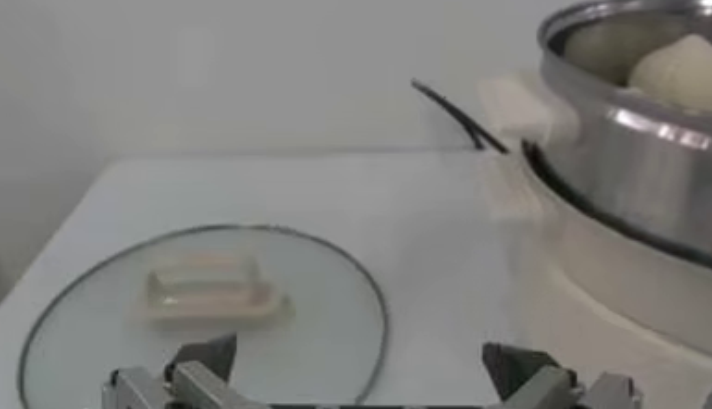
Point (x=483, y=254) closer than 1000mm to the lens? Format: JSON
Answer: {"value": true}
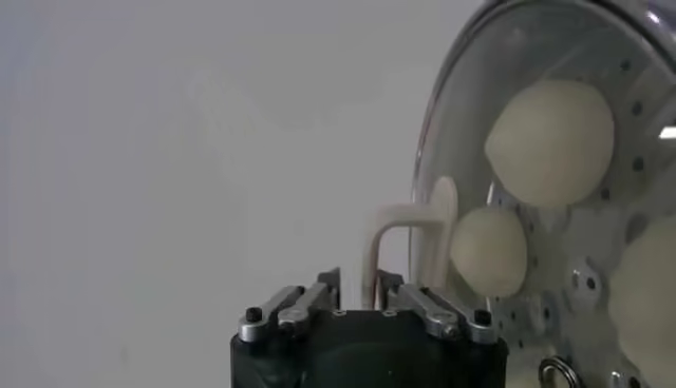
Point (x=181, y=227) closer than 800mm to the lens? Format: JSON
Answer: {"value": true}
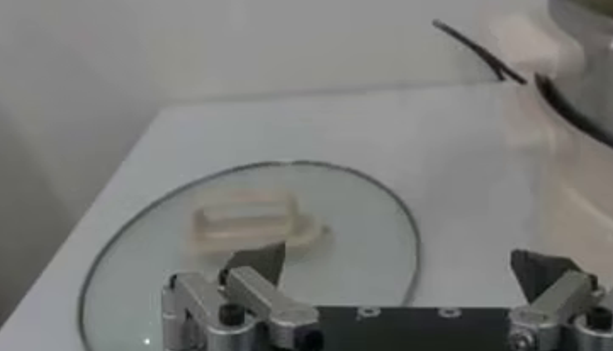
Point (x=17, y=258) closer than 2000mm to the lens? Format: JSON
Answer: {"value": true}
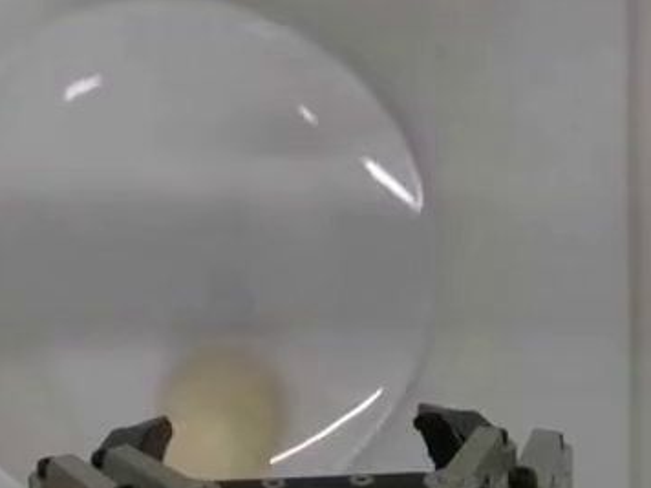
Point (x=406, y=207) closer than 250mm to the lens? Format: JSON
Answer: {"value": false}
